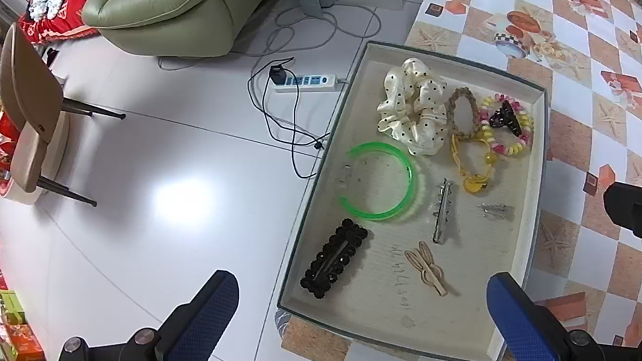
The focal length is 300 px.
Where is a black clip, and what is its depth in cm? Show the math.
Pixel: (334, 261)
Edges: (309, 292), (357, 224)
Span in pixels = √((357 - 309)² + (292 - 224)²) = 83 px
Physical span ≈ 8.1 cm
Distance = focal length × physical span / span in pixels = 300 × 8.1 / 83 = 29.3 cm
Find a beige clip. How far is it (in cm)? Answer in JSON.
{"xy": [426, 268], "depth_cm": 26.8}
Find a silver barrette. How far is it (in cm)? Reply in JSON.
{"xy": [443, 210], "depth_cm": 27.4}
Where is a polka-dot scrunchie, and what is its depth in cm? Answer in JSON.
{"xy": [414, 109], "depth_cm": 28.2}
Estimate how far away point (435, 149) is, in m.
0.279
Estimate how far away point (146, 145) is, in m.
1.024
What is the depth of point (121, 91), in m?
1.139
